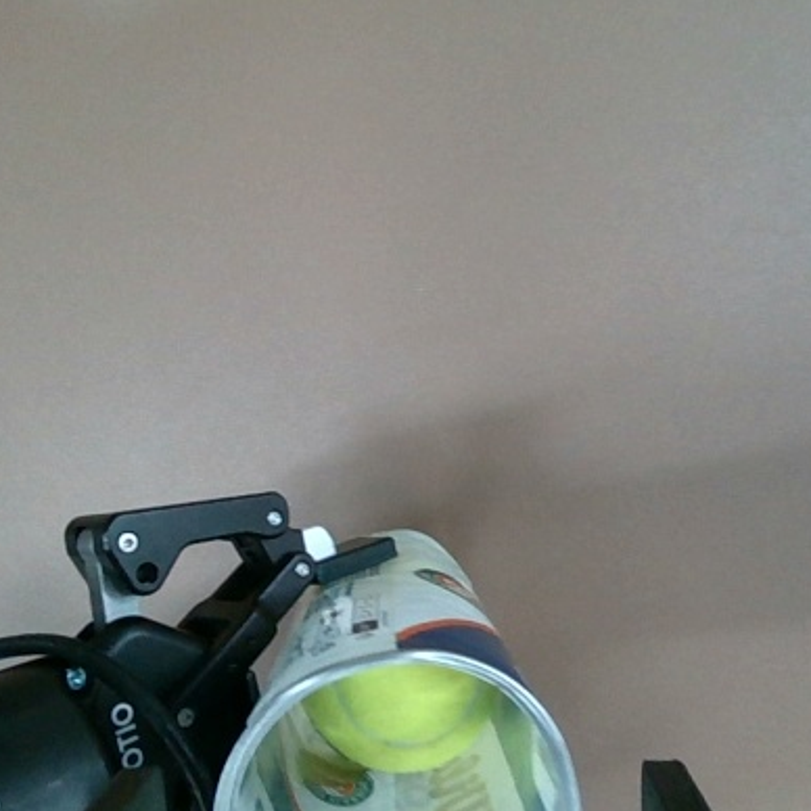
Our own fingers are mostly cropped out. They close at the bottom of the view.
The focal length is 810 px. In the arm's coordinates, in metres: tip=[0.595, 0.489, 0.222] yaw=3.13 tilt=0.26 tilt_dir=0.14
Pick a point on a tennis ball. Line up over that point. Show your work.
Tennis ball: at (396, 711)
Going straight down, the gripper lands at: (468, 675)
Offset right in the image ≈ -0.022 m
Offset up in the image ≈ -0.012 m
Image right, in the arm's axes = (cos(yaw), sin(yaw)) = (cos(3.13), sin(3.13)) = (-1.000, 0.012)
Image up, in the arm's axes = (-sin(yaw), cos(yaw)) = (-0.012, -1.000)
Move = offset right × image right + offset up × image up = -0.022 × (-1.000, 0.012) + (-0.012) × (-0.012, -1.000) = (0.022, 0.012) m
Goal = tip + move = (0.595, 0.489) + (0.022, 0.012) = (0.617, 0.501) m
Distance to move = √(0.022² + 0.012²) = 0.025 m
Lined up before moving (within 0.02 m)? 0.025 ≥ 0.02, so no
